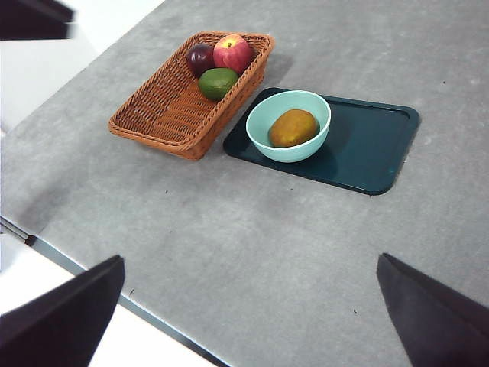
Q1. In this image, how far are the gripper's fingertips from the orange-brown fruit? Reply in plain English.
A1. Distance is 379 mm.

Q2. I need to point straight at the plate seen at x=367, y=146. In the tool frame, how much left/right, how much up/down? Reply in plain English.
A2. The gripper should go 165 mm to the right and 57 mm down.

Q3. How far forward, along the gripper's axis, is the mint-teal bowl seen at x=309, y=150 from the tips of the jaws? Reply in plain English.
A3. Something like 329 mm.

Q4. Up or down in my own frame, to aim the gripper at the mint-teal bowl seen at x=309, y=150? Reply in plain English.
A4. You'd move down.

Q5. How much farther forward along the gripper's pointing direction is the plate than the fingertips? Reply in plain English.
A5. 369 mm.

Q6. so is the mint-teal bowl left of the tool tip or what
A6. nope

